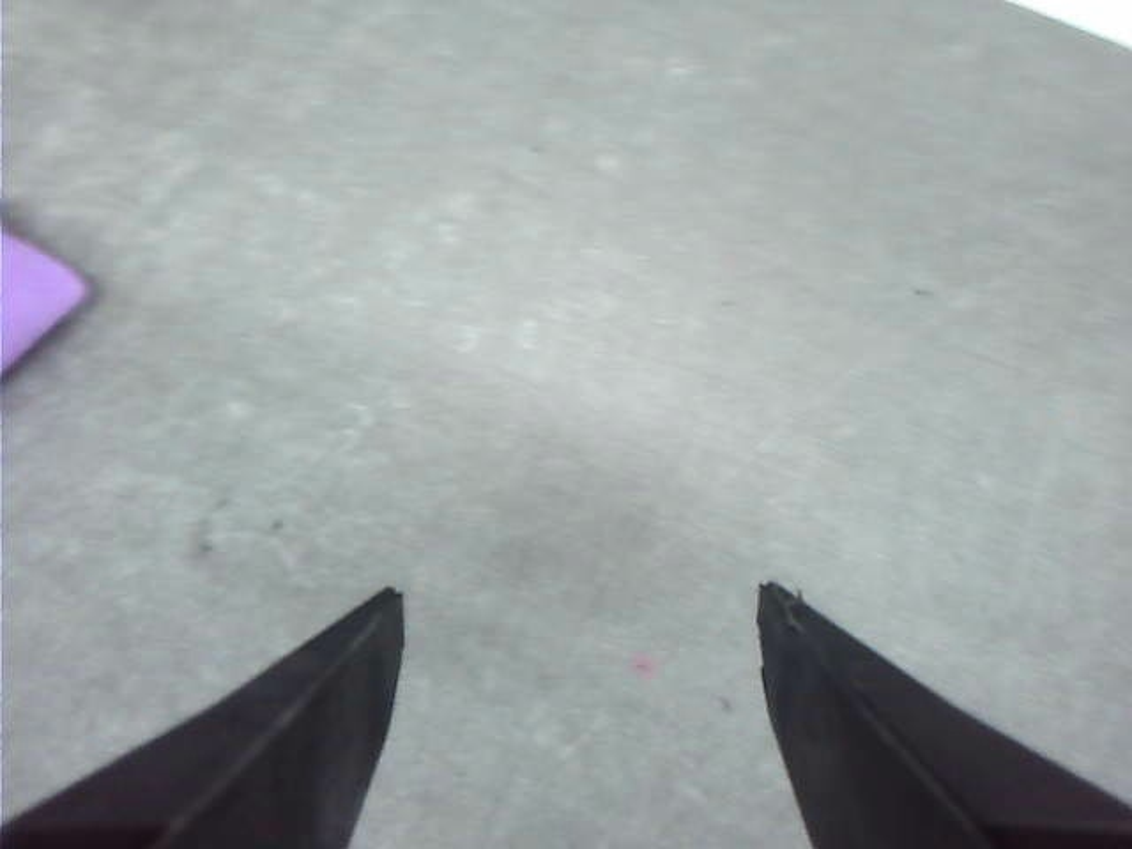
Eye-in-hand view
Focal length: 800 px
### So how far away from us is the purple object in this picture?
roughly 13 inches

